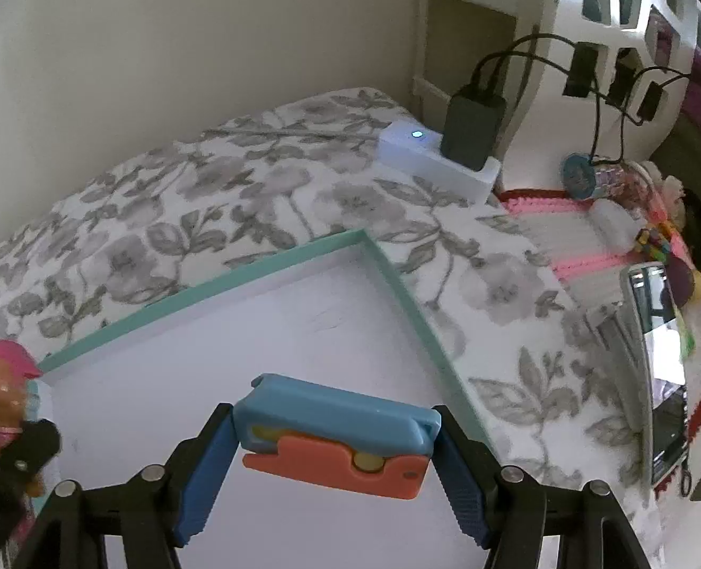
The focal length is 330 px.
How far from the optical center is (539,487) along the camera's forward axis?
60 millimetres

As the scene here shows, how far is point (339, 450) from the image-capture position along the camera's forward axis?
9.1cm

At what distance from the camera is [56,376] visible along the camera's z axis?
17.4 centimetres

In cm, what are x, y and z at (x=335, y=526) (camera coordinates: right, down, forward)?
(-0.6, 12.9, 14.1)

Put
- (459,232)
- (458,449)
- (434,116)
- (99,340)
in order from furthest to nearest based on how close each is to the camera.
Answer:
(434,116) > (459,232) > (99,340) > (458,449)

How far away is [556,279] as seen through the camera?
0.773 ft

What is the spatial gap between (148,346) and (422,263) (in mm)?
210

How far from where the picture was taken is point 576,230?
0.290 metres

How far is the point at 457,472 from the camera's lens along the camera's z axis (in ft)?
0.254

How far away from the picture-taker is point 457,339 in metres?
0.206

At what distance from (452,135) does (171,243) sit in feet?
0.839

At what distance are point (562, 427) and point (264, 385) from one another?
0.195 m

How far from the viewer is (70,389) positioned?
17.6 cm

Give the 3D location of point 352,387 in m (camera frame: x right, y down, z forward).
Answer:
(0.001, 0.060, 0.186)

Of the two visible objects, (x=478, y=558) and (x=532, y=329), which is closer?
(x=478, y=558)

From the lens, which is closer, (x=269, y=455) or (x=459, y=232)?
(x=269, y=455)

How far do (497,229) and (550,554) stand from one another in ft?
0.835

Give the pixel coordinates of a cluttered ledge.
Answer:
(610, 223)
